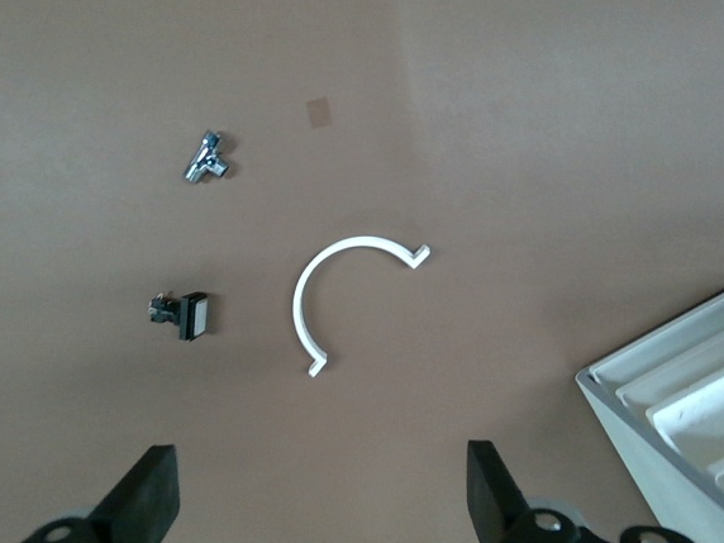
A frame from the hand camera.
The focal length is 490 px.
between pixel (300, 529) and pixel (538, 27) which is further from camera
Pixel (300, 529).
